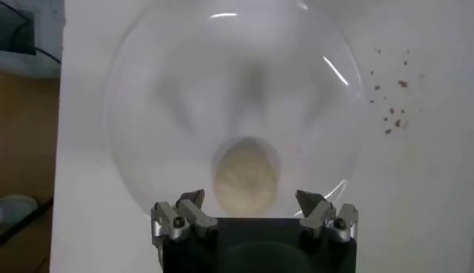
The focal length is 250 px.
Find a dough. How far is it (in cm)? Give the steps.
Location: (246, 177)
Endpoints: (214, 183), (276, 183)
Apparent size = 276 - 214 = 62 px
Real size ≈ 8.0 cm
Depth = focal length * real size / apparent size = 250 * 8.0 / 62 = 32.3 cm
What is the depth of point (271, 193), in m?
0.319
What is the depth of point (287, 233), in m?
0.152
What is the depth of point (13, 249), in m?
1.036
